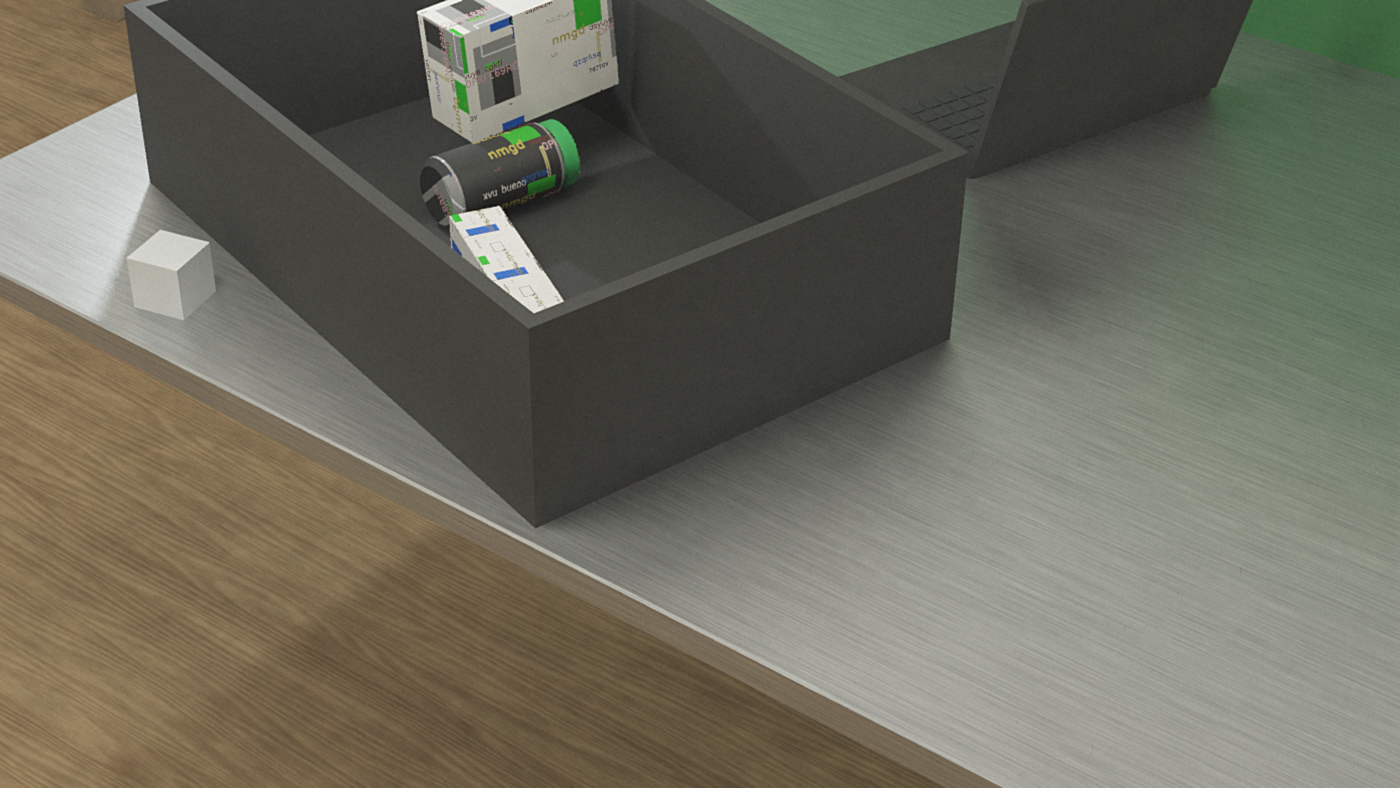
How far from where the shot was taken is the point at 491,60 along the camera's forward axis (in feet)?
5.99

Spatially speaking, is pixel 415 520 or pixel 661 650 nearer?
pixel 661 650

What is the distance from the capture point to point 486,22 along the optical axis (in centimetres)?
181.2

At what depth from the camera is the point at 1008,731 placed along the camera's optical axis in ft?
4.53

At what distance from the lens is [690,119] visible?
6.247ft

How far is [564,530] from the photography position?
153.7cm

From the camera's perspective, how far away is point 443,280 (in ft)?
4.97

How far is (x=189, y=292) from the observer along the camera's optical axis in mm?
1741

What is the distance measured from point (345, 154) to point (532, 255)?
291 mm

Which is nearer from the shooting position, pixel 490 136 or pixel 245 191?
pixel 245 191

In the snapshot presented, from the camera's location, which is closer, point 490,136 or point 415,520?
point 490,136

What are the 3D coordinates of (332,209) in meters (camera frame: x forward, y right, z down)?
(1.625, -0.274, -0.137)

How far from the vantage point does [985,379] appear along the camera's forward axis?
1.70 metres

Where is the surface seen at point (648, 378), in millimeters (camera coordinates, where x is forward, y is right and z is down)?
(1537, -36, -11)

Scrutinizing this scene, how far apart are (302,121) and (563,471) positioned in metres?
0.60

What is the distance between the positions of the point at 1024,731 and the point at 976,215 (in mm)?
635

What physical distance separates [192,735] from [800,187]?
3.358ft
